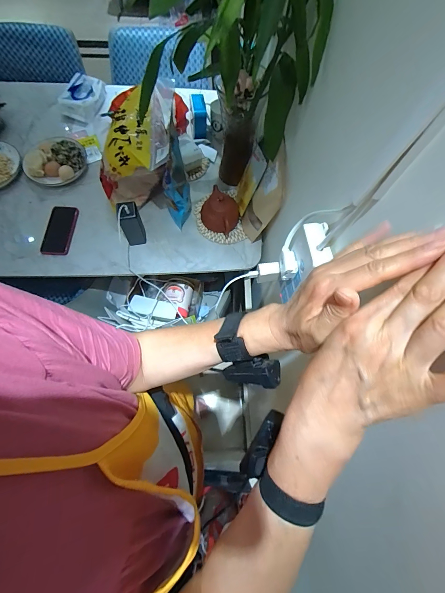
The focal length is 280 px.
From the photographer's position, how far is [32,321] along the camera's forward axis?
0.23 m

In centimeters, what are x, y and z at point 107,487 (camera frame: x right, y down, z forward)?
(-9.9, 16.4, 24.5)

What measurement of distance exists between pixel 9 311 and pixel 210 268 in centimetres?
62.2

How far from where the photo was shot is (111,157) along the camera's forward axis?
69.3cm

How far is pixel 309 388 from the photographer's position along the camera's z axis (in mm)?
230

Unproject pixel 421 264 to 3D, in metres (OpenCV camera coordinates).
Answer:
(0.144, -0.023, 0.207)

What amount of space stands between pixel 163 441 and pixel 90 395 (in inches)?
5.85

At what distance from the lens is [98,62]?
203.7 cm

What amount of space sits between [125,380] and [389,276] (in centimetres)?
30.5

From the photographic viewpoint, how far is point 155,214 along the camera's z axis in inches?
34.23

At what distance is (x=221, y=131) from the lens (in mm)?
950

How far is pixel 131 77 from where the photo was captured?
111.6 centimetres

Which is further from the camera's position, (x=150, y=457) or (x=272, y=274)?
(x=272, y=274)

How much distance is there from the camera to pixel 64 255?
80.8 centimetres

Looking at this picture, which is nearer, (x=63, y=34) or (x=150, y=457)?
(x=150, y=457)

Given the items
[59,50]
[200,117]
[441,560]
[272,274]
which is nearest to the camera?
[272,274]

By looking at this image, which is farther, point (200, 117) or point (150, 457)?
point (200, 117)

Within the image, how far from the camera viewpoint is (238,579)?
0.807 ft

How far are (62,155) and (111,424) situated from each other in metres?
0.88

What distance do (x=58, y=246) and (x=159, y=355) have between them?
626 millimetres

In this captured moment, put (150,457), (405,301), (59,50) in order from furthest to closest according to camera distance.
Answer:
(59,50) > (150,457) > (405,301)

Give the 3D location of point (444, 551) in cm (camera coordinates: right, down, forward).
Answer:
(52.4, 60.5, 67.4)

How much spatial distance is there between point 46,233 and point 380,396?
911mm
